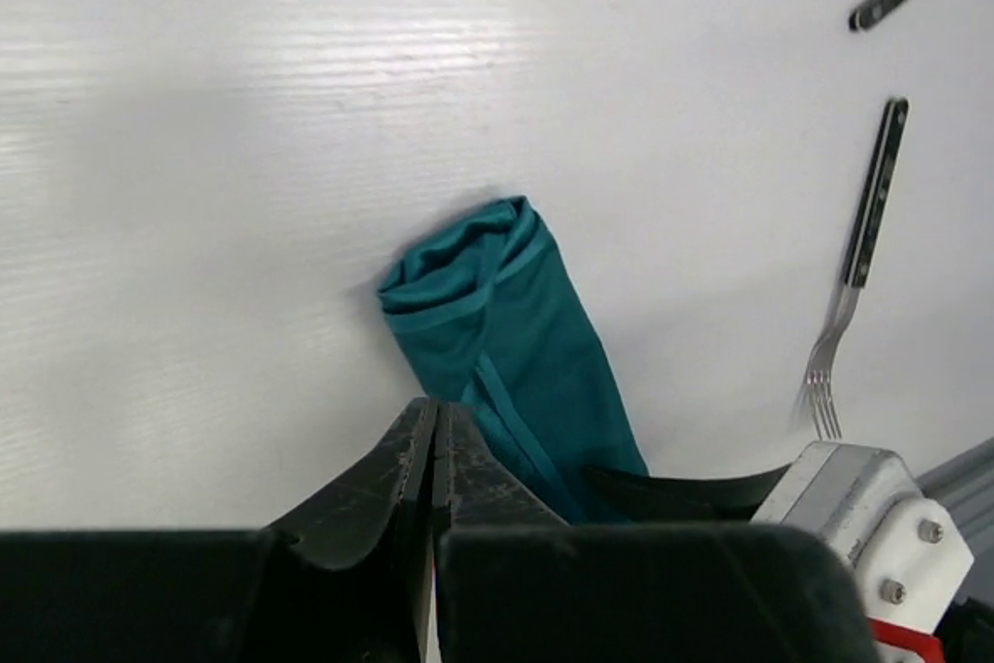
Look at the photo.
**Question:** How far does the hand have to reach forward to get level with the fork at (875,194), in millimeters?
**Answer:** 237 millimetres ahead.

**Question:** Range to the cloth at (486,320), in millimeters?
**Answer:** It's about 280 millimetres away.

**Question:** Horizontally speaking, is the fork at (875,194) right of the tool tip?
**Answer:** yes

